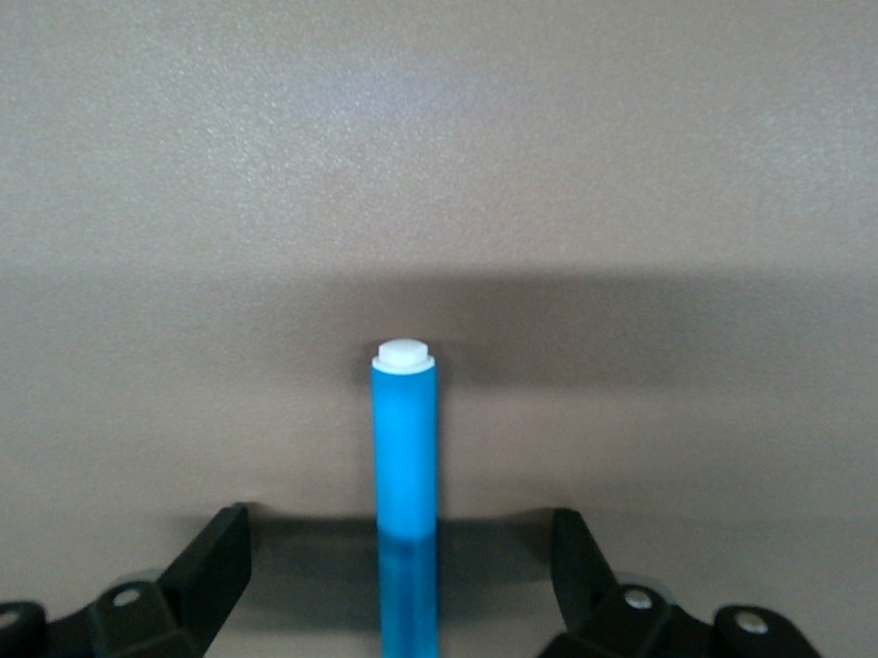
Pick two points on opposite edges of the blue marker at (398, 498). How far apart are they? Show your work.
Physical size ≈ 1.5 cm
Opposite edges: (377, 498), (435, 498)
Size in pixels = 435 - 377 = 58 px
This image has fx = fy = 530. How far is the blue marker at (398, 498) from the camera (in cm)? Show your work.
Depth = focal length * physical size / size in pixels = 530 * 1.5 / 58 = 13.7 cm
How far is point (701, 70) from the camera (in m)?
0.123
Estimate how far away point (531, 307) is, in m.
0.134
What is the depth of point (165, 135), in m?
0.129
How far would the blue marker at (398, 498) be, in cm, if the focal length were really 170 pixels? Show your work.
Depth = focal length * physical size / size in pixels = 170 * 1.5 / 58 = 4.4 cm
